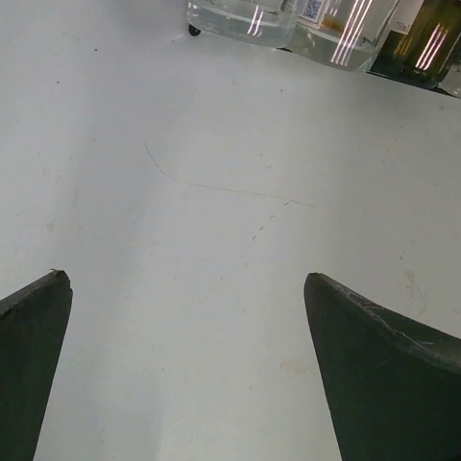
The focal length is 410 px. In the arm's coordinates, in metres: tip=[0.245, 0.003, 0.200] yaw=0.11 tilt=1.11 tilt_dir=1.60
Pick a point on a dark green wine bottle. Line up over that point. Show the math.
Dark green wine bottle: at (417, 52)
Where the gripper would land: (146, 304)
Error right in the image: about 0.238 m
Error up in the image: about 0.225 m
Image right, in the arm's axes = (cos(yaw), sin(yaw)) = (cos(0.11), sin(0.11)) = (0.994, 0.110)
Image up, in the arm's axes = (-sin(yaw), cos(yaw)) = (-0.110, 0.994)
Move = error right * image right + error up * image up = 0.238 * (0.994, 0.110) + 0.225 * (-0.110, 0.994) = (0.212, 0.250) m
Target = tip + move = (0.245, 0.003) + (0.212, 0.250) = (0.457, 0.253) m
Distance to move = sqrt(0.212^2 + 0.250^2) = 0.328 m
Already lined up (within 0.02 m)? 0.328 >= 0.02, so no
